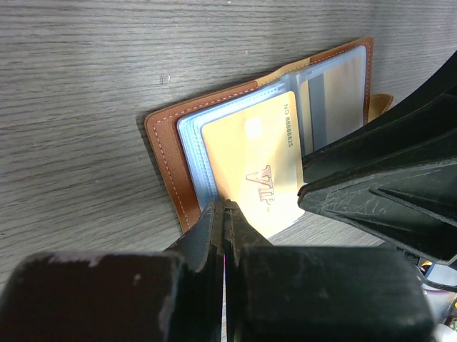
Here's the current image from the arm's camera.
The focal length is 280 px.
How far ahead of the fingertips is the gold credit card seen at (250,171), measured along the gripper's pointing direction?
Looks like 1.5 cm.
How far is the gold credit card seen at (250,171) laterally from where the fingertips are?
Roughly 1.5 cm right.
